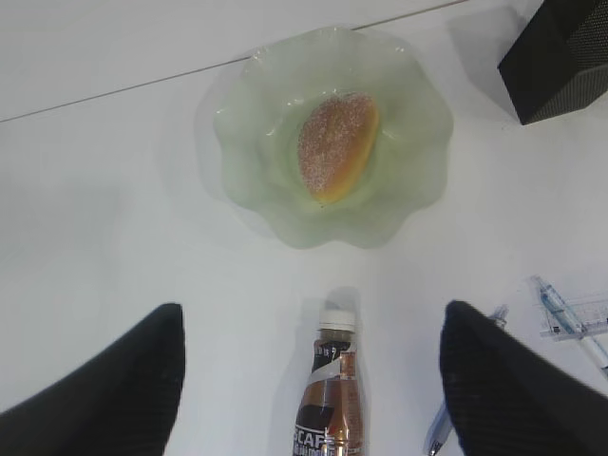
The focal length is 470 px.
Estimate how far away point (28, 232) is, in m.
0.469
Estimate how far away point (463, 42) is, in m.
0.509
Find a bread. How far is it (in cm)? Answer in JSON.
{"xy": [337, 146], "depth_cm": 41.3}
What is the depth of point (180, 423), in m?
0.426
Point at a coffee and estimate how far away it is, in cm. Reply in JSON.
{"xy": [328, 409], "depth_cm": 37.8}
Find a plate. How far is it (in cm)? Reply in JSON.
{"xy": [248, 181], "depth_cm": 43.9}
